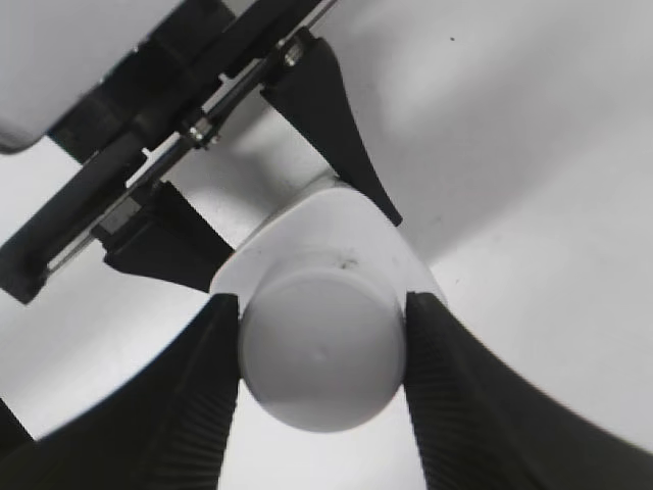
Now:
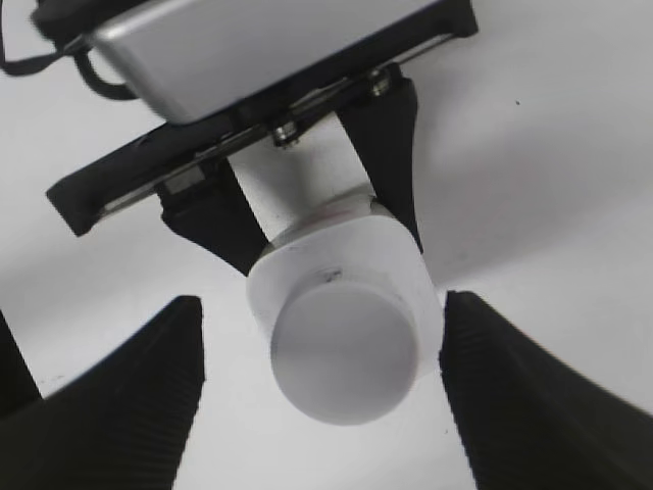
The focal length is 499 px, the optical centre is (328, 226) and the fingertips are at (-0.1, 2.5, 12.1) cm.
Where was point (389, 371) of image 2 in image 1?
[369, 366]
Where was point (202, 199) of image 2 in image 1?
[139, 229]
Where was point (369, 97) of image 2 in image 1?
[286, 69]
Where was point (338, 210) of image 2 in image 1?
[296, 198]
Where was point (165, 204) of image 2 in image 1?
[108, 246]
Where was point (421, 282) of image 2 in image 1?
[397, 250]
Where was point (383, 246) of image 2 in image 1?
[340, 223]
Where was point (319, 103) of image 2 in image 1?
[234, 91]
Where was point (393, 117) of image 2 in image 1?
[315, 85]
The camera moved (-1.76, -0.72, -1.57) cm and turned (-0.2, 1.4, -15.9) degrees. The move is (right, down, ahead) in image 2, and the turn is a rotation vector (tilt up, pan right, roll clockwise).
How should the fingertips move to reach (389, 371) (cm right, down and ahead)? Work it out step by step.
In image 1: (369, 366)
Lens distortion: small
Corrected for the turn = (369, 366) rotated by (0.2, -1.4, 15.9) degrees = (317, 368)
Parallax in x = 317 − 389 = -72 px
Pixels from centre = 317 − 328 = -11 px
Depth = (focal length × move right − pixels from centre × move ahead) / parallax = (499 × (-1.76) − (-11) × (-1.57)) / (-72) = (-878.24 − 17.27) / (-72) = -895.51 / (-72) = 12.4 cm
Right of the camera = (x − centre x) × depth / focal length = (389 − 328) × 12.4 / 499 = 1.5 cm
Down from the camera = (y − centre y) × depth / focal length = (371 − 226) × 12.4 / 499 = 3.6 cm
From the fingertips = (right, down, depth) − fingertips = (1.5, 3.6, 12.4) − (-0.1, 2.5, 12.1) = (1.6, 1.1, 0.3) cm
Between the fingers? maybe
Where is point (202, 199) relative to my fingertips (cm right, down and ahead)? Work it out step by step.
In image 1: (139, 229)
Lens distortion: small
Corrected for the turn = (139, 229) rotated by (0.2, -1.4, 15.9) degrees = (132, 173)
Parallax in x = 132 − 202 = -70 px
Pixels from centre = 132 − 328 = -196 px
Depth = (focal length × move right − pixels from centre × move ahead) / parallax = (499 × (-1.76) − (-196) × (-1.57)) / (-70) = (-878.24 − 307.72) / (-70) = -1185.96 / (-70) = 16.9 cm
Right of the camera = (x − centre x) × depth / focal length = (202 − 328) × 16.9 / 499 = -4.3 cm
Down from the camera = (y − centre y) × depth / focal length = (199 − 226) × 16.9 / 499 = -0.9 cm
From the fingertips = (right, down, depth) − fingertips = (-4.3, -0.9, 16.9) − (-0.1, 2.5, 12.1) = (-4.2, -3.4, 4.8) cm
Between the fingers? no
